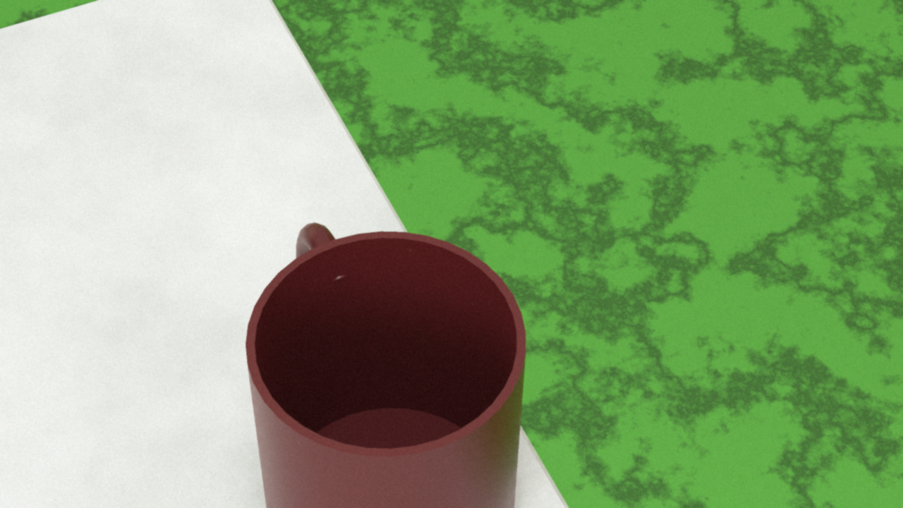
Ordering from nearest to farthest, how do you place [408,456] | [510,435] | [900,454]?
[408,456]
[510,435]
[900,454]

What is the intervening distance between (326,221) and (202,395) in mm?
100

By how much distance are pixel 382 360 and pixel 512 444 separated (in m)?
0.083

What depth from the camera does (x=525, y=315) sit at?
1616mm

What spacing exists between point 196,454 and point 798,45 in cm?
129.4

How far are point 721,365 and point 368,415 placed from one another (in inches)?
37.11

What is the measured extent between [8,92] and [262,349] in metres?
0.265

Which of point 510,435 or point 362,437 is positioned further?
point 362,437

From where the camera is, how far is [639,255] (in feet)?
5.453

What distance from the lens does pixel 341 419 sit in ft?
2.229

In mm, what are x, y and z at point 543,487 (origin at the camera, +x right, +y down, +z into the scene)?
(35, 88, 666)

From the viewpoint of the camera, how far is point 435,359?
2.142ft

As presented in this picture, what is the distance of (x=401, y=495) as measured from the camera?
56.6cm

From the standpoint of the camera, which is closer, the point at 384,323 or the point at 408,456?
the point at 408,456

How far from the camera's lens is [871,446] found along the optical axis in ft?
5.015

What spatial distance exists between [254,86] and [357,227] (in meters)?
0.097

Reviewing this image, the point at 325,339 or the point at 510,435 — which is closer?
the point at 510,435

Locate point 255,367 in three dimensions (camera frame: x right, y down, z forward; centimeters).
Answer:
(-6.3, 3.7, 56.8)

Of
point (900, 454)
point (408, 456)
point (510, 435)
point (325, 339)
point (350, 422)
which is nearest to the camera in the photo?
point (408, 456)

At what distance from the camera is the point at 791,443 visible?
1.530 m

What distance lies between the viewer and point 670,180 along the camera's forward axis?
1.723 metres

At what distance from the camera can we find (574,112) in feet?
5.840

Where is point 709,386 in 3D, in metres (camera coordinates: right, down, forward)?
(0.229, 0.118, 1.567)
